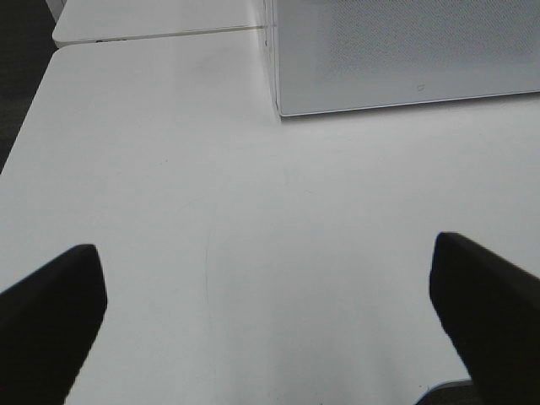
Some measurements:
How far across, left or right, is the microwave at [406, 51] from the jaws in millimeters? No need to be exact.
158 mm right.
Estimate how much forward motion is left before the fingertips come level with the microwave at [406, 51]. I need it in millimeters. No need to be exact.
381 mm more.
